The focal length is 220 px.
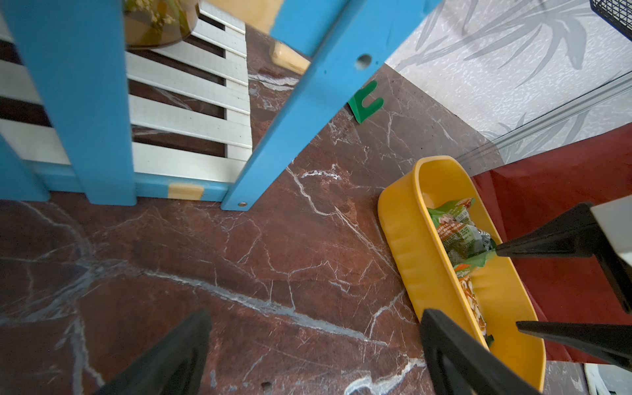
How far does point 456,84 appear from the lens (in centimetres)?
58.9

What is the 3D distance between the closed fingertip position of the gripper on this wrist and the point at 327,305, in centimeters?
10.3

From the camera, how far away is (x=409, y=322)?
240 mm

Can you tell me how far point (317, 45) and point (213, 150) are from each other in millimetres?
132

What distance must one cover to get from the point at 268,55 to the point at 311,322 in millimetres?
266

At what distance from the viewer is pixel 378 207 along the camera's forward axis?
26.3cm

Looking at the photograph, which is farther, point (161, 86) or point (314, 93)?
point (161, 86)

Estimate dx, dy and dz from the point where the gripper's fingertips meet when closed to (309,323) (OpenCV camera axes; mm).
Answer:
(-4, 44, 81)

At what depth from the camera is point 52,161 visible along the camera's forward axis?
10.8 cm

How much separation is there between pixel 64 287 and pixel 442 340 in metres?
0.174

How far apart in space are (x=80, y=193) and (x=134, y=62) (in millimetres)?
87

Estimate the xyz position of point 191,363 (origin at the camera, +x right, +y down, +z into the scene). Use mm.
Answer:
(-46, 59, 83)

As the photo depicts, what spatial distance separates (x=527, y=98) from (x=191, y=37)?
2.972ft

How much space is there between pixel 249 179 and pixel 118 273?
0.283 ft

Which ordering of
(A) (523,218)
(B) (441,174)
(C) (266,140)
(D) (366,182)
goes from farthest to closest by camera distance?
(A) (523,218) → (B) (441,174) → (D) (366,182) → (C) (266,140)

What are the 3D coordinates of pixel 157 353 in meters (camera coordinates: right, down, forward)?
(-0.048, 0.045, 0.068)

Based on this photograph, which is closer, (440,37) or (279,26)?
(279,26)

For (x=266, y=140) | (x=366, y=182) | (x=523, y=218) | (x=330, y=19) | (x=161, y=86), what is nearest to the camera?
(x=330, y=19)

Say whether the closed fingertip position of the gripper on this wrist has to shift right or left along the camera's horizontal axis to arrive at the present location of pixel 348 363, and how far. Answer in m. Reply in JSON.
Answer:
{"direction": "right", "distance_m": 0.028}

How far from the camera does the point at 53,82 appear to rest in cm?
6.3

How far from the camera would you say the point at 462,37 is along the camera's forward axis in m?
0.474

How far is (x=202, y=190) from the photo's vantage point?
0.147m

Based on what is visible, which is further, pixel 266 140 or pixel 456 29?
pixel 456 29

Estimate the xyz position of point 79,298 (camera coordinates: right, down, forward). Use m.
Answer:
(-0.119, 0.048, 0.112)

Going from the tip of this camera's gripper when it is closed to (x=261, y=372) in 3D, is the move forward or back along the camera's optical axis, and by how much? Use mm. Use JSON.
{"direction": "forward", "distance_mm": 51}

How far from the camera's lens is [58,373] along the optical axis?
100mm

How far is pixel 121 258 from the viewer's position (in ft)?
0.412
